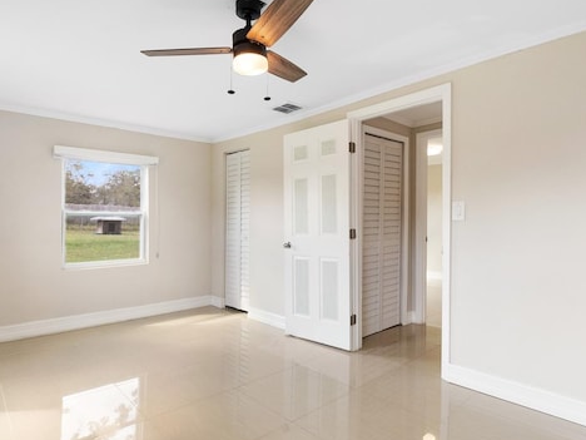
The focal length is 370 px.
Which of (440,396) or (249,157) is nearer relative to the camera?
(440,396)

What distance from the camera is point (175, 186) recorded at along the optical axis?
5.04 metres

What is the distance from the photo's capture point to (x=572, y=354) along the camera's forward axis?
7.26ft

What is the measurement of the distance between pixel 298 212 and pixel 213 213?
6.35 feet

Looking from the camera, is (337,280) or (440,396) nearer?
(440,396)

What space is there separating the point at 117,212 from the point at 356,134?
3039 mm

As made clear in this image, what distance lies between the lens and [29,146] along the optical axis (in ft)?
13.0

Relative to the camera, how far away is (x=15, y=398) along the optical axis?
8.39 ft

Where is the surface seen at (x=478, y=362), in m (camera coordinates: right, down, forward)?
(1.35, 1.04, 2.62)

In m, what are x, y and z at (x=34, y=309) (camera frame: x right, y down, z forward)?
(-2.74, 0.95, 3.94)

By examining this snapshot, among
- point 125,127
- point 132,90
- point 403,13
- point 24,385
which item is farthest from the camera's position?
point 125,127

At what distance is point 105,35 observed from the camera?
244 cm

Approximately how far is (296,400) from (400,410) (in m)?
0.69

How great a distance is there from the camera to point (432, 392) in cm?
259

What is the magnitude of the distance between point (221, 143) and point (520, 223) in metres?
3.94

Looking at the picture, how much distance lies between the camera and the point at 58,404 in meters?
2.47

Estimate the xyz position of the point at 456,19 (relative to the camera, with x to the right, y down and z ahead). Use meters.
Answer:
(0.97, -1.19, 2.22)

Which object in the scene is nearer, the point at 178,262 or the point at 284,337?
the point at 284,337

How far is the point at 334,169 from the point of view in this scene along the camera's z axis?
3.54 meters

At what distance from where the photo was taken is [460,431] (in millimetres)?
2102

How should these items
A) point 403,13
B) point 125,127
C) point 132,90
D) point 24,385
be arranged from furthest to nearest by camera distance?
point 125,127 > point 132,90 > point 24,385 > point 403,13

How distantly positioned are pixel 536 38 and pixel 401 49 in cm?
84

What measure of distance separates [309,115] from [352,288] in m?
1.87
